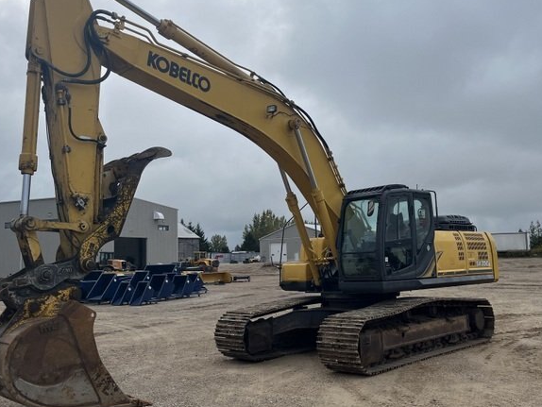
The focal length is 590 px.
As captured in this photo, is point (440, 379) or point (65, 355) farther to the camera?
point (440, 379)

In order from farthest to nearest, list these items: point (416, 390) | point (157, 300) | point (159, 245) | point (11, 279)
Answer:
point (159, 245) → point (157, 300) → point (416, 390) → point (11, 279)

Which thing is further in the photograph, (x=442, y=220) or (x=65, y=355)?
(x=442, y=220)

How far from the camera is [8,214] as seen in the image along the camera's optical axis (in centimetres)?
4188

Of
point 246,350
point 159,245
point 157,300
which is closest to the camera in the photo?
point 246,350

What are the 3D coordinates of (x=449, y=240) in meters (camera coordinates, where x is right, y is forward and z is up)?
(3.16, 10.38, -0.65)

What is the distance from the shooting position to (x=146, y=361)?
997 cm

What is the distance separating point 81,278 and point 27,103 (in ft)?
6.61

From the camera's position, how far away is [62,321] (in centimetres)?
604

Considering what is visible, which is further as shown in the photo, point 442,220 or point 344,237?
point 442,220

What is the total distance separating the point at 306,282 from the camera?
401 inches

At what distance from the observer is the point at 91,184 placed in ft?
22.1

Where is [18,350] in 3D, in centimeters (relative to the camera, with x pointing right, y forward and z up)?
(-242, 561, -141)

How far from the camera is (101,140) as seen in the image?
22.6 feet

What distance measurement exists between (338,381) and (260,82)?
4549mm

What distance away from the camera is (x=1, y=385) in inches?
218

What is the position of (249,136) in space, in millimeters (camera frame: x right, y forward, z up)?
(-331, 9145, 1045)

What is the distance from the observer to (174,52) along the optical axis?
25.8ft

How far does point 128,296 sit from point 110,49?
1632 cm

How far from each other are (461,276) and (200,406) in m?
5.72

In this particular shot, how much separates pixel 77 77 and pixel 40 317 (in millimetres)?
2760

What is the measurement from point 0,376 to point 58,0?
4146 mm

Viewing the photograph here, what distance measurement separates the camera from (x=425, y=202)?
9.86 m
